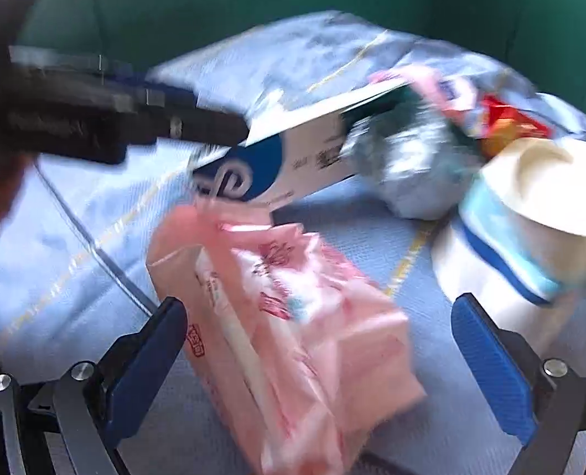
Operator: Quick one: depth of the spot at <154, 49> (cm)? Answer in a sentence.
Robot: Seen from the camera, the spot at <154, 49> lies at a depth of 59.4 centimeters.
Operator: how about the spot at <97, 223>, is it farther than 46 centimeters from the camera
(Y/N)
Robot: N
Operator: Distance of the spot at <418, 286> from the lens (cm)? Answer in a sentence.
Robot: The range from the camera to the spot at <418, 286> is 17.0 centimeters.
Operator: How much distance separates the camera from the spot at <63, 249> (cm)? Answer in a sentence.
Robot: The scene depth at the spot at <63, 249> is 19.3 centimeters.
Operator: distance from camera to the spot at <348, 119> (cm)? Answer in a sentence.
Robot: The spot at <348, 119> has a depth from the camera of 17.3 centimeters.
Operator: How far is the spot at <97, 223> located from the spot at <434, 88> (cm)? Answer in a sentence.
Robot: The distance of the spot at <97, 223> from the spot at <434, 88> is about 23.7 centimeters.
